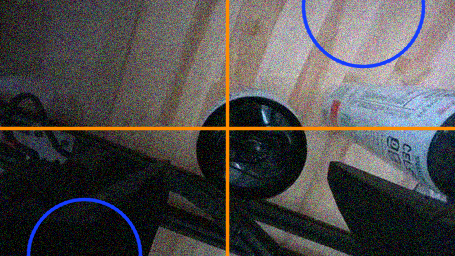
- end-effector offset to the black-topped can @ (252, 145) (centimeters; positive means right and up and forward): [+0.1, +1.0, +0.7]
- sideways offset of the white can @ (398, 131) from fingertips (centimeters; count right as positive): +8.8
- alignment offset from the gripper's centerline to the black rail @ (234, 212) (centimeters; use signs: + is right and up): [-0.5, -10.8]
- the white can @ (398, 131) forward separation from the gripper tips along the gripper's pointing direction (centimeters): 2.8
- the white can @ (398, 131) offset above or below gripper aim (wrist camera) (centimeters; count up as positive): +0.9
